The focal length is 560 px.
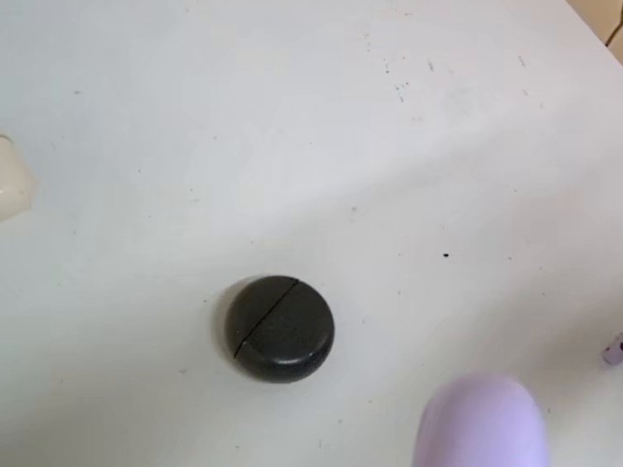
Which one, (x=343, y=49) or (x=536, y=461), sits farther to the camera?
(x=343, y=49)

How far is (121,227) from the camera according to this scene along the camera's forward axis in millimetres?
302

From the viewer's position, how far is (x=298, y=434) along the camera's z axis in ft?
0.873

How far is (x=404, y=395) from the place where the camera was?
0.948ft

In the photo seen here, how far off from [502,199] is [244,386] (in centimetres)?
22.5

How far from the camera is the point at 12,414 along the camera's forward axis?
0.813 ft

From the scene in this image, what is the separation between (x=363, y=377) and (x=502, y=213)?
6.63 inches

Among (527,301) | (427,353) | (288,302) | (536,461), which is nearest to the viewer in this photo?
(536,461)

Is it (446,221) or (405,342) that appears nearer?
(405,342)

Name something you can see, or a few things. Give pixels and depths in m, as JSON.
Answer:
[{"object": "round black case", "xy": [279, 328], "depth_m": 0.270}]

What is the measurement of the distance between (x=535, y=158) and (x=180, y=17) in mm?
269

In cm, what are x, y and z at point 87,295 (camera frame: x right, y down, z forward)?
(-9.0, 2.6, 27.9)

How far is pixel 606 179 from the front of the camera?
1.480 ft

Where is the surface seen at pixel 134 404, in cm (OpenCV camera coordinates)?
(-6.7, 6.6, 25.9)

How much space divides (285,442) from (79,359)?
0.291 feet

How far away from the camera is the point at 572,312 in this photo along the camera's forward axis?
1.162ft

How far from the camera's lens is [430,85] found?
440mm

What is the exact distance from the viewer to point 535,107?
473mm
